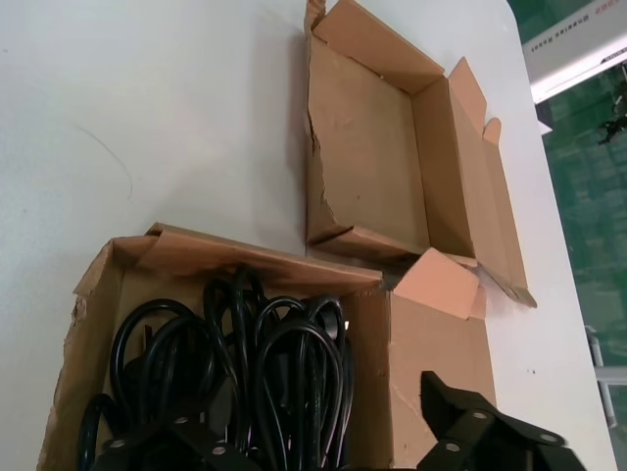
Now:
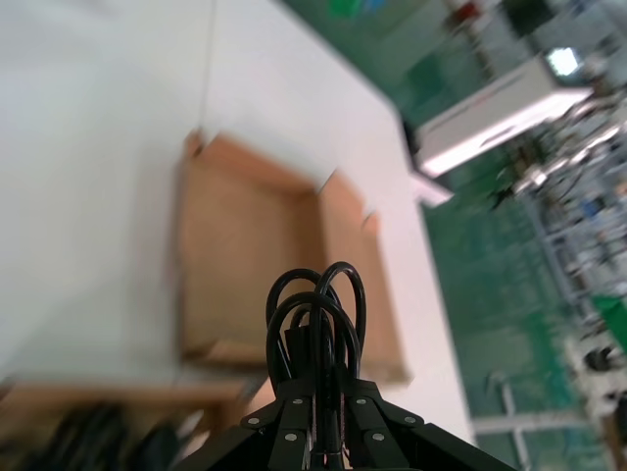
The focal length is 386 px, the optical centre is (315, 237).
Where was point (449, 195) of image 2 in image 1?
[547, 129]
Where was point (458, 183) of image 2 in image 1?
[556, 117]
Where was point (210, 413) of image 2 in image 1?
[343, 302]
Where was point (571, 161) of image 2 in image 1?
out of view
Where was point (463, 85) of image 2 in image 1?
[570, 2]
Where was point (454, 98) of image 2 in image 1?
[557, 19]
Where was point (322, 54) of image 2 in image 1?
out of view
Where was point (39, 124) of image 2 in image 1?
out of view
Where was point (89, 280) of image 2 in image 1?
[216, 148]
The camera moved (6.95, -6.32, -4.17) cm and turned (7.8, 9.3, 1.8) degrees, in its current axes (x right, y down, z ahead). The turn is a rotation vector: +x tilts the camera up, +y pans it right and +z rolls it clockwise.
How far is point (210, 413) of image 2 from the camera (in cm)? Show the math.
Same point in image 1: (343, 302)
Lens distortion: small
Corrected for the turn = (343, 302) rotated by (-7.8, -9.3, -1.8) degrees = (283, 358)
Disparity in x = 283 - 210 = 73 px
Pixels from centre = 283 - 315 = -32 px
Depth = (focal length * move right - pixels from centre * move ahead) / disparity = (386 * 6.95 - (-32) * (-4.17)) / 73 = (2682.7 - 133.44) / 73 = 2549.26 / 73 = 34.9 cm
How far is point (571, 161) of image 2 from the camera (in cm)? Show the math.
Same point in image 1: out of view, so can't triangulate
Depth by eye ~ 209.5 cm
